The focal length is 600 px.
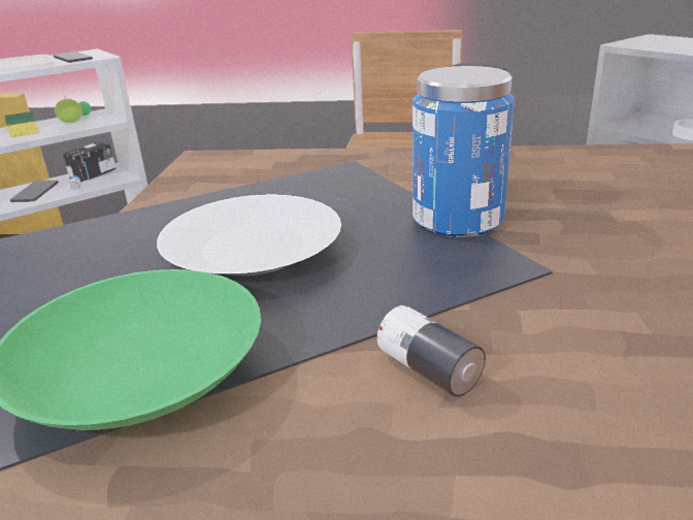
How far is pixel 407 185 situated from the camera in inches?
26.18

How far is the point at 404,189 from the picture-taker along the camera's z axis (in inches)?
25.53

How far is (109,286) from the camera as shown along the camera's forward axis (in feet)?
1.427

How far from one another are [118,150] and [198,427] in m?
1.786

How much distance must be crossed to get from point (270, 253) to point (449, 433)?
247 mm

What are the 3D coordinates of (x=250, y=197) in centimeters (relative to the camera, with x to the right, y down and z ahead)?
(-9.5, -6.2, 59.5)

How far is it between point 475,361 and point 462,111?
21.9cm

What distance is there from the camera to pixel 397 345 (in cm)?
37.1

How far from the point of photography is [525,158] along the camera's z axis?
0.724m

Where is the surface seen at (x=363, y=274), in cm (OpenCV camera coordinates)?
(1.4, 1.2, 48.8)

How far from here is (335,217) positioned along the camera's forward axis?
542 millimetres

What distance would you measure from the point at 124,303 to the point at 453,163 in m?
0.281

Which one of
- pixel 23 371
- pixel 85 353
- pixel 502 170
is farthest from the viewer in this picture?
pixel 502 170

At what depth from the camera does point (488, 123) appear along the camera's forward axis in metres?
0.487

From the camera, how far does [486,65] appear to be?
59.5 cm

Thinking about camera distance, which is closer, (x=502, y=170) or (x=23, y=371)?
(x=23, y=371)

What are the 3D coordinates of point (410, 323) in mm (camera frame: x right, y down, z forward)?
(40, 39, 371)

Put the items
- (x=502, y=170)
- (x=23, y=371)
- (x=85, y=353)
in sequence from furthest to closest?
(x=502, y=170) → (x=85, y=353) → (x=23, y=371)

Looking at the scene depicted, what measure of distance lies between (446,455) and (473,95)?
0.287 m

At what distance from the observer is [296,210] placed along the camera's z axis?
0.577 metres

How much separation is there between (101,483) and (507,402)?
0.744 ft
